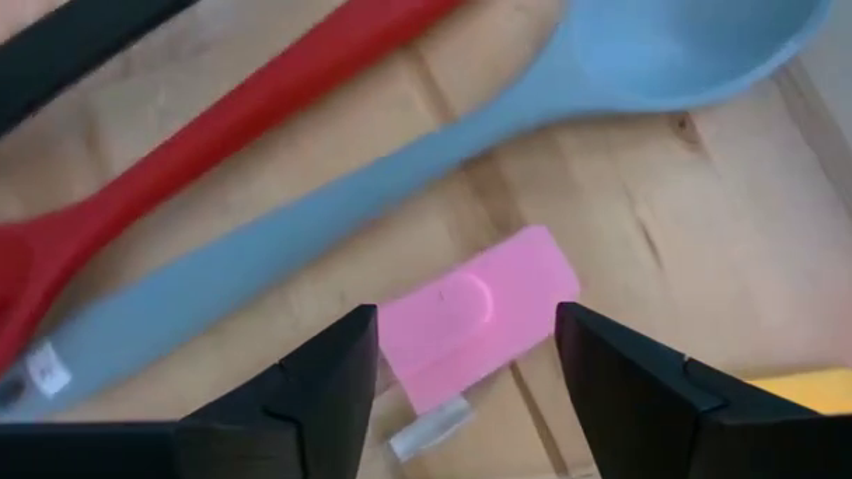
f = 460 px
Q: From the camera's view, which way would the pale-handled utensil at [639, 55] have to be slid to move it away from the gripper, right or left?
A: Right
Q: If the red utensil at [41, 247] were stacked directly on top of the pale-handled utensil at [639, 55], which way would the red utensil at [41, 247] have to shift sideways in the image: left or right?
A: Right
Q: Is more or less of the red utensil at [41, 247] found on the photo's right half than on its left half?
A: Less
